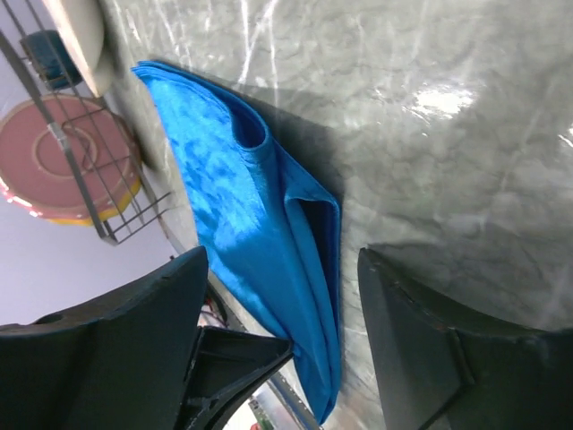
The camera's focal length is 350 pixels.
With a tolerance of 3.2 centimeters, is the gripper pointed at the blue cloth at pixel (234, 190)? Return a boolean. false
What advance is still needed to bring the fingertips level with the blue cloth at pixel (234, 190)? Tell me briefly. The axial distance from the jaws to the blue cloth at pixel (234, 190) is 9.5 centimeters.
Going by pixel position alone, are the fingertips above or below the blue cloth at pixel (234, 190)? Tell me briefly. The fingertips appear below the blue cloth at pixel (234, 190) in the shot.
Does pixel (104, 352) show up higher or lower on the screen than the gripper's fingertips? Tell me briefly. In the shot, pixel (104, 352) appears lower than the gripper's fingertips.
